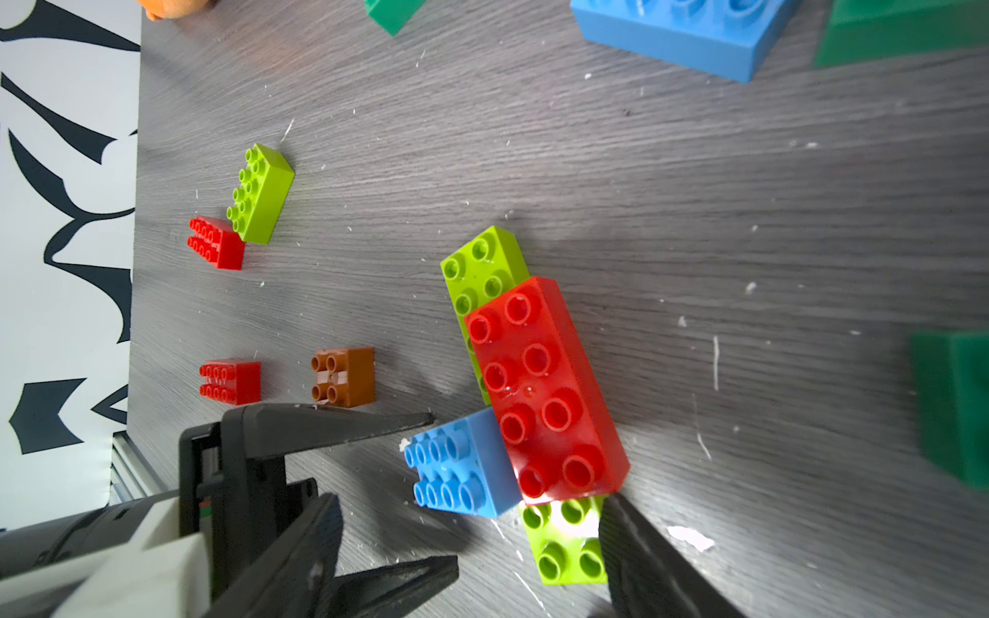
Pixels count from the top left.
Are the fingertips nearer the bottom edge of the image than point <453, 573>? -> No.
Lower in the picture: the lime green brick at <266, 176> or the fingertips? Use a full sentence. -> The fingertips are lower in the picture.
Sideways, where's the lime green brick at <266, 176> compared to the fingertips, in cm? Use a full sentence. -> The side offset from the fingertips to the lime green brick at <266, 176> works out to 16.0 centimeters left.
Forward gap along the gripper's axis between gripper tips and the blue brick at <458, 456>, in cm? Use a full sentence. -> The forward offset of the blue brick at <458, 456> from the gripper's fingertips along the gripper's axis is 2.5 centimeters.
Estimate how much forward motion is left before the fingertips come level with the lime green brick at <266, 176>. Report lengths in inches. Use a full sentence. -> The along-axis distance from the fingertips to the lime green brick at <266, 176> works out to 8.3 inches.
